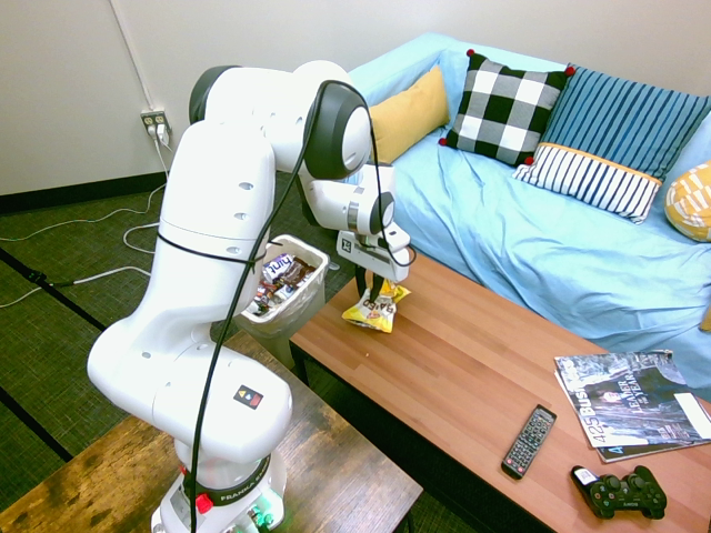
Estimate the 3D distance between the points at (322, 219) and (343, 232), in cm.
17.8
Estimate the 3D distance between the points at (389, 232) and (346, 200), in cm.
15.5
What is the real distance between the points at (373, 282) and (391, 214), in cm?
21.1
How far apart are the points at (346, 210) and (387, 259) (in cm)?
18.3
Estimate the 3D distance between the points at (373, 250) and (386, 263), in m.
0.045
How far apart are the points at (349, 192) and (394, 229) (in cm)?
16.9
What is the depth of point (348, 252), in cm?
107.5
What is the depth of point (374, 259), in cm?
101.6
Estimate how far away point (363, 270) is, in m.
1.079
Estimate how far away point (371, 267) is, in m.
1.032
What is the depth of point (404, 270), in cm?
99.0
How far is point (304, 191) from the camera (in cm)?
82.1
